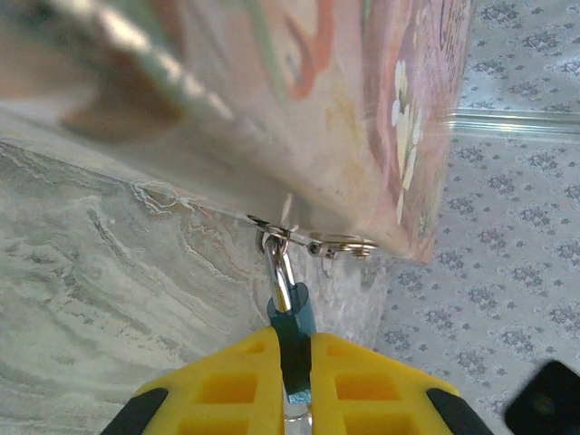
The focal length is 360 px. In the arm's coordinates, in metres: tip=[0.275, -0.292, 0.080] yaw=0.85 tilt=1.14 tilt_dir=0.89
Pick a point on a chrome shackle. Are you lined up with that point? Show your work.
Chrome shackle: at (282, 272)
Where the gripper would land if it went straight down: (118, 288)
Offset right in the picture ≈ 0.003 m
Offset up in the picture ≈ 0.020 m
Picture right, in the arm's axes = (cos(yaw), sin(yaw)) = (cos(0.85), sin(0.85)) = (0.660, 0.751)
Picture up, in the arm's axes = (-sin(yaw), cos(yaw)) = (-0.751, 0.660)
Move = offset right · picture right + offset up · picture up = 0.003 · (0.660, 0.751) + 0.020 · (-0.751, 0.660) = (-0.013, 0.015) m
Target = tip + move = (0.275, -0.292) + (-0.013, 0.015) = (0.262, -0.277) m
Length of the move = √((-0.013)² + 0.015²) = 0.01985 m
Lined up (within 0.02 m)? 0.01985 < 0.02, so yes
